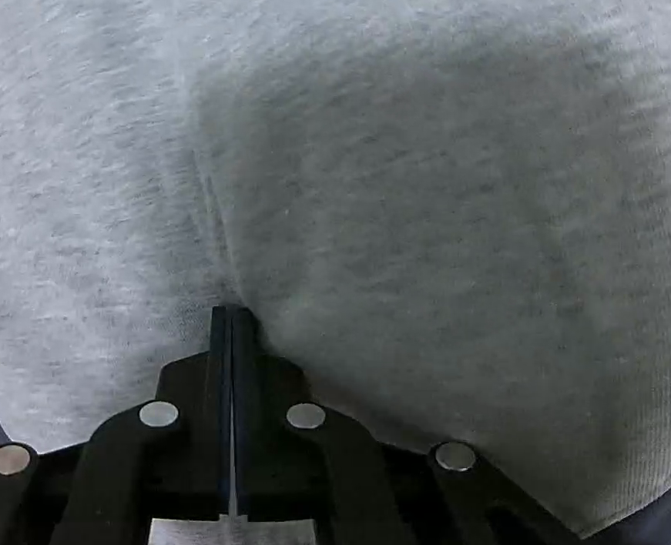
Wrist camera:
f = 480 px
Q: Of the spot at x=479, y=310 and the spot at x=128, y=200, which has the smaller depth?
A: the spot at x=479, y=310
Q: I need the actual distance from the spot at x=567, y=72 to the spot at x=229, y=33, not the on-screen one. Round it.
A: 7 centimeters
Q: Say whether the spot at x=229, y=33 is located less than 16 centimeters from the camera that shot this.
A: yep
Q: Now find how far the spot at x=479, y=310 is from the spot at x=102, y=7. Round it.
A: 12 centimeters
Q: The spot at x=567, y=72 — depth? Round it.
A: 8 centimeters
